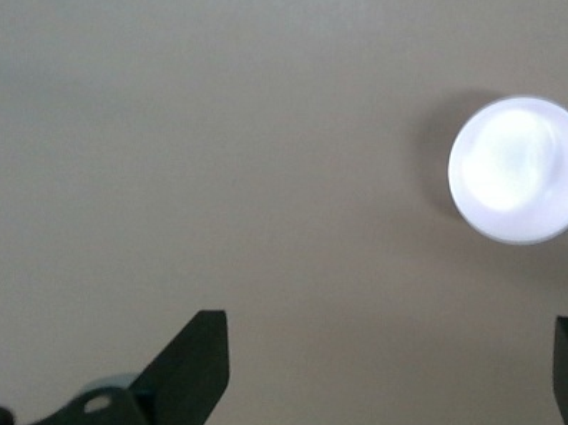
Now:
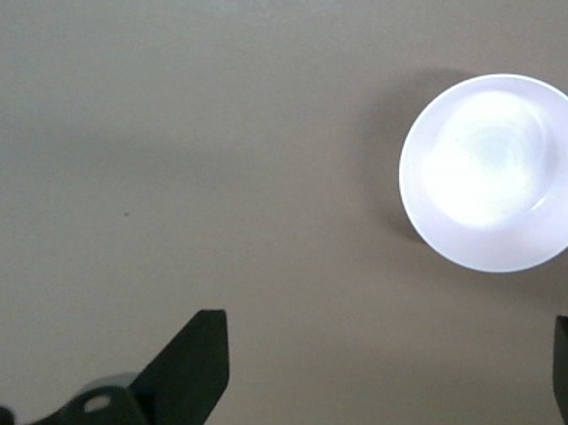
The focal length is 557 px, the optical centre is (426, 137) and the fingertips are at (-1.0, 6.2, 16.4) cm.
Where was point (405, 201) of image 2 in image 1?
[452, 190]
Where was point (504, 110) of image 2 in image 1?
[525, 124]
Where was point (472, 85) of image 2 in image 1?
[505, 104]
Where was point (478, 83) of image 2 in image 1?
[509, 104]
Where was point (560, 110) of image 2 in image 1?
[567, 127]
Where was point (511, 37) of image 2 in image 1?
[534, 70]
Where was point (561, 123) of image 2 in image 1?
[567, 137]
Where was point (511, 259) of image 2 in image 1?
[522, 234]
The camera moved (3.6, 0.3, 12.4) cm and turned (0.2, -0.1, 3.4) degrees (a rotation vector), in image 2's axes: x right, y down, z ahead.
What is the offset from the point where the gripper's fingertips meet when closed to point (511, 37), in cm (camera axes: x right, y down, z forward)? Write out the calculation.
In image 1: (534, 70)
Lens distortion: small
With the camera's turn undone = (534, 70) rotated by (-0.2, 0.1, -3.4) degrees = (531, 66)
Disparity in y = 66 - 37 = 29 px
Pixels from centre = 66 - 137 = -71 px
Depth = (focal length * move down - pixels from centre * move ahead) / disparity = (557 * 0.3 - (-71) * 12.4) / 29 = (167.1 - (-880.4)) / 29 = 1047.5 / 29 = 36.1 cm
Right of the camera = (x - centre x) * depth / focal length = (511 - 426) * 36.1 / 557 = 5.5 cm
Down from the camera = (y - centre y) * depth / focal length = (37 - 137) * 36.1 / 557 = -6.5 cm
From the fingertips = (right, down, depth) - fingertips = (5.5, -6.5, 36.1) - (-1.0, 6.2, 16.4) = (6.5, -12.7, 19.7) cm
Between the fingers? no
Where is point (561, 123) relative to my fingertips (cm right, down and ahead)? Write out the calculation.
In image 1: (567, 137)
Lens distortion: small
With the camera's turn undone = (567, 137) rotated by (-0.2, 0.1, -3.4) degrees = (568, 131)
Disparity in y = 131 - 123 = 8 px, too small to triangulate
Estimated depth ≈ 35.0 cm
Right of the camera = (x - centre x) * depth / focal length = (561 - 426) * 35.0 / 557 = 8.5 cm
Down from the camera = (y - centre y) * depth / focal length = (123 - 137) * 35.0 / 557 = -0.9 cm
From the fingertips = (right, down, depth) - fingertips = (8.5, -0.9, 35.0) - (-1.0, 6.2, 16.4) = (9.5, -7.1, 18.6) cm
Between the fingers? no
